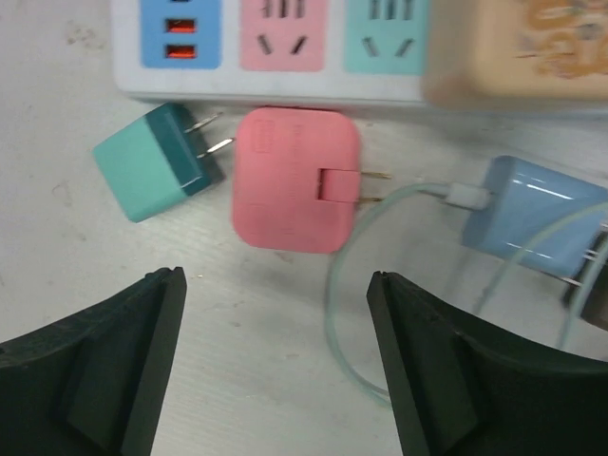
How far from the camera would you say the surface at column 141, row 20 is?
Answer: approx. 16.5 cm
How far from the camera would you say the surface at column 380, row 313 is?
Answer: approx. 14.2 cm
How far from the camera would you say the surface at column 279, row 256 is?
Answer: approx. 21.1 cm
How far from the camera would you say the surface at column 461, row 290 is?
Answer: approx. 20.9 cm
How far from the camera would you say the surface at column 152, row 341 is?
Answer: approx. 11.5 cm
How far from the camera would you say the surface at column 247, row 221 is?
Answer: approx. 19.2 cm
